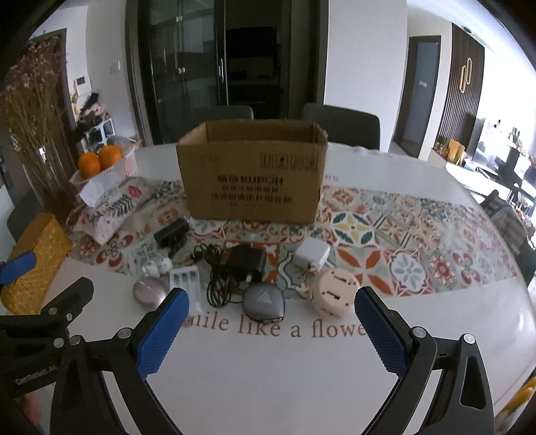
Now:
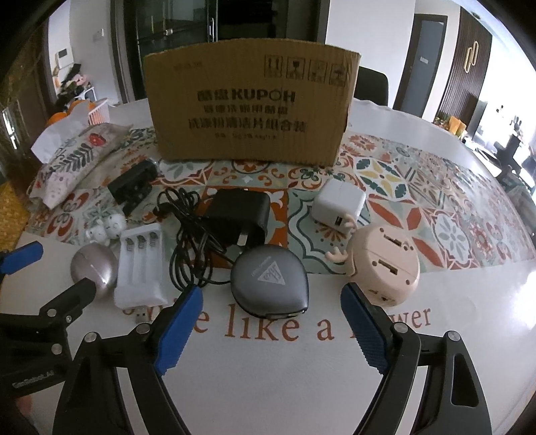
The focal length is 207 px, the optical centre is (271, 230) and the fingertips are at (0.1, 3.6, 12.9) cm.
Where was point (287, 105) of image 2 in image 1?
[277, 186]
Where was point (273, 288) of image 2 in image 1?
[265, 306]
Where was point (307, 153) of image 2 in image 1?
[293, 216]
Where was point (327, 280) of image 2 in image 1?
[299, 302]
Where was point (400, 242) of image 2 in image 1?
[345, 279]
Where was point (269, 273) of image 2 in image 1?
[263, 297]
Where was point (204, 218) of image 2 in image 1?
[226, 265]
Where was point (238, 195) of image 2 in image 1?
[245, 251]
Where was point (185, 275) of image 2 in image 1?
[216, 298]
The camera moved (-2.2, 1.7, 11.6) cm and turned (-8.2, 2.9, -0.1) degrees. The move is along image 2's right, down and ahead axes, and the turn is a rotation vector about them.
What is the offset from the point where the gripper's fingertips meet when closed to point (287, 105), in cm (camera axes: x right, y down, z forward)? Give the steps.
Match in image 1: (277, 186)
Lens distortion: too large to triangulate
Depth by eye ≈ 18.1 cm
Right of the camera ≈ 1.6 cm
Down from the camera ≈ -12.7 cm
From the fingertips = (right, down, depth) - fingertips = (1.6, -12.7, 18.1) - (0.1, 3.6, 12.9) = (1.5, -16.3, 5.2) cm
If I closed now, would that point be between the fingertips? no
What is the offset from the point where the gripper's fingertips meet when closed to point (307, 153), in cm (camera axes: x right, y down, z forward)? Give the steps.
Match in image 1: (293, 216)
Lens distortion: too large to triangulate
Depth by eye ≈ 22.9 cm
Right of the camera ≈ 4.3 cm
Down from the camera ≈ -9.1 cm
From the fingertips = (right, down, depth) - fingertips = (4.3, -9.1, 22.9) - (0.1, 3.6, 12.9) = (4.2, -12.7, 10.0) cm
If I closed now, would that point be between the fingertips? no
